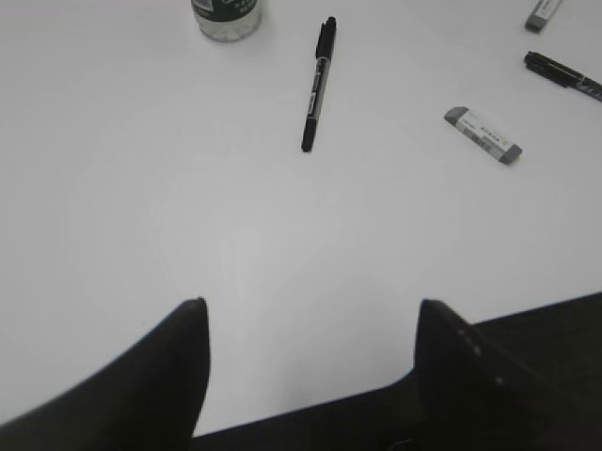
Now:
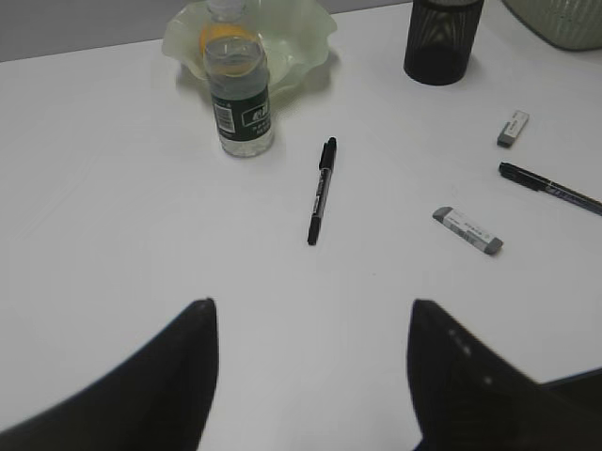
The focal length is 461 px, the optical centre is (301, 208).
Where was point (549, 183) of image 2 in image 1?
[582, 79]
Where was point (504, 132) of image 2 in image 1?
[535, 13]
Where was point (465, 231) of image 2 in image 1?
[480, 137]
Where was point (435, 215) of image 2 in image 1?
[447, 117]
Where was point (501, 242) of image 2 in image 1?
[520, 151]
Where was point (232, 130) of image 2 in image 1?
[210, 7]
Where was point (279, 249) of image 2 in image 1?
[270, 157]
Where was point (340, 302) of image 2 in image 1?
[337, 218]
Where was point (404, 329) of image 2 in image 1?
[407, 248]
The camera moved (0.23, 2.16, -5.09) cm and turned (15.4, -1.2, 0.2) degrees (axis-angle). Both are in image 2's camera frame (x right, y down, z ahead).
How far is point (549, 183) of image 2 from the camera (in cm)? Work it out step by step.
Same point in image 1: (582, 79)
Lens distortion: small
With the camera's turn undone = (582, 79) rotated by (-15.4, 1.2, -0.2) degrees = (584, 204)
Parallax in x = 584 - 549 = 35 px
Pixels from centre = 584 - 301 = 283 px
Depth = (focal length × move right - pixels from centre × move ahead) / parallax = (461 × 0.23 - 283 × (-5.09)) / 35 = (106.03 - (-1440.47)) / 35 = 1546.5 / 35 = 44.2 cm
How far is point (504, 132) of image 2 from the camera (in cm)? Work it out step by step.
Same point in image 1: (535, 13)
Lens distortion: small
With the camera's turn undone = (535, 13) rotated by (-15.4, 1.2, -0.2) degrees = (530, 145)
Parallax in x = 530 - 504 = 26 px
Pixels from centre = 530 - 301 = 229 px
Depth = (focal length × move right - pixels from centre × move ahead) / parallax = (461 × 0.23 - 229 × (-5.09)) / 26 = (106.03 - (-1165.61)) / 26 = 1271.64 / 26 = 48.9 cm
